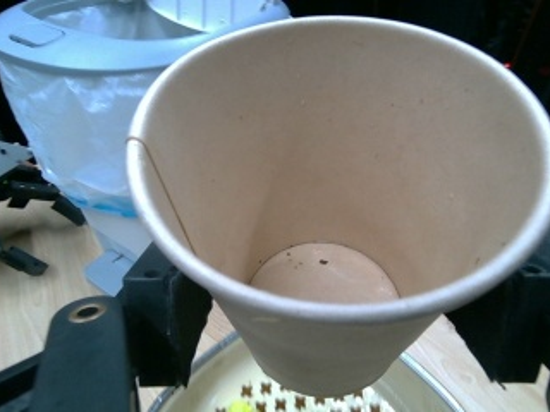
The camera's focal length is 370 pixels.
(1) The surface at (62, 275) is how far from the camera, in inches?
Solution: Approx. 16.1 in
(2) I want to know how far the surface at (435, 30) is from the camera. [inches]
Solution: Approx. 61.4 in
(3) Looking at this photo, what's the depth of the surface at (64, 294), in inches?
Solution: Approx. 15.3 in
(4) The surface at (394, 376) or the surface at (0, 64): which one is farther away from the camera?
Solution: The surface at (0, 64)
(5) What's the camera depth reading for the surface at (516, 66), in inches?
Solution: Approx. 70.8 in
